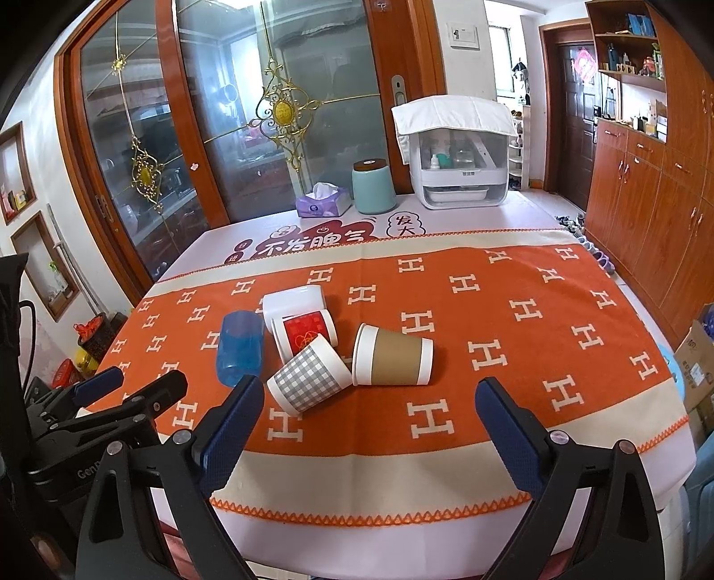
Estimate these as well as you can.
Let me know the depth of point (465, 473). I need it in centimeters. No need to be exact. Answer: approx. 23 centimeters
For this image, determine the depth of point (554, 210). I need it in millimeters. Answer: approx. 2290 millimeters
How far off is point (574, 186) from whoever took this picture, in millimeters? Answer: approx. 2278 millimeters
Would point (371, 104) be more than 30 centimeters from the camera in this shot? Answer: yes
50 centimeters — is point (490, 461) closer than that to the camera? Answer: yes
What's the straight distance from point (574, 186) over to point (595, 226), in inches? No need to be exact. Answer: approx. 44 inches
